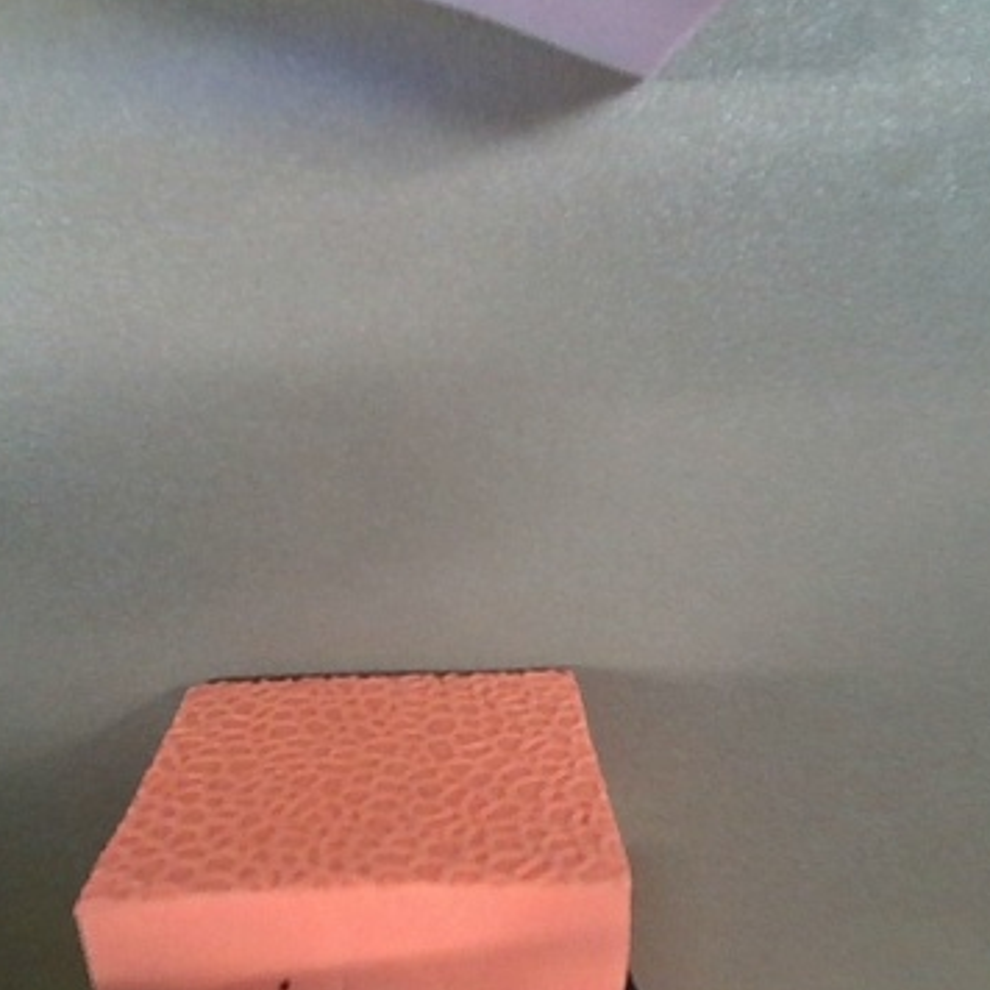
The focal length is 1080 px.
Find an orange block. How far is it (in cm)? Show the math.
Pixel: (357, 902)
Edges: (89, 965), (628, 951)
Apparent size = √((628 - 89)² + (965 - 951)²) = 539 px
Real size ≈ 5.8 cm
Distance = focal length × real size / apparent size = 1080 × 5.8 / 539 = 11.6 cm
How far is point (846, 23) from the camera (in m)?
0.144
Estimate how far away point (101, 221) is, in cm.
15.1
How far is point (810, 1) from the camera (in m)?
0.144
